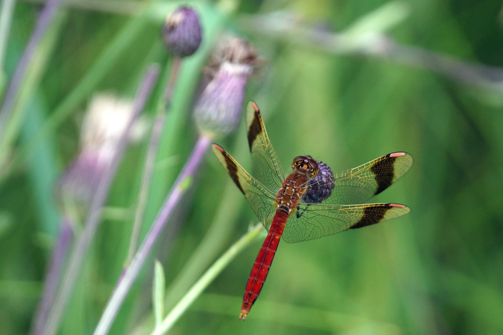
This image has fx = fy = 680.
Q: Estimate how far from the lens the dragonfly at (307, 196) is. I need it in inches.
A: 4.8 in
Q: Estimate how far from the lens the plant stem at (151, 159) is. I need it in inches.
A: 4.4 in
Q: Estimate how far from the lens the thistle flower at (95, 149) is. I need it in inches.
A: 5.6 in
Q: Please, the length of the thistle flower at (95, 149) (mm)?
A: 25 mm
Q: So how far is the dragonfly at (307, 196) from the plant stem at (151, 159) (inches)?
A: 1.2 in
